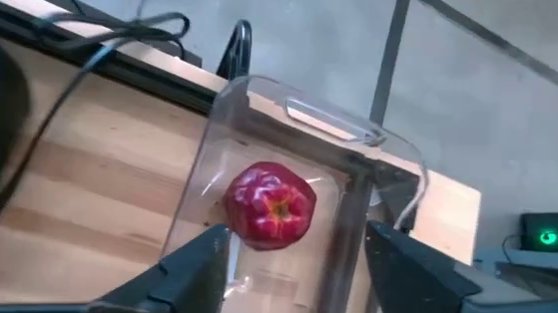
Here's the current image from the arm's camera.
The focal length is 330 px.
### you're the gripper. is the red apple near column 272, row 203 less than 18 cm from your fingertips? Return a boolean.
True

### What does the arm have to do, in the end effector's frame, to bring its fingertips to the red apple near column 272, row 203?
Left by 0.8 cm / down by 4.2 cm / forward by 11.5 cm

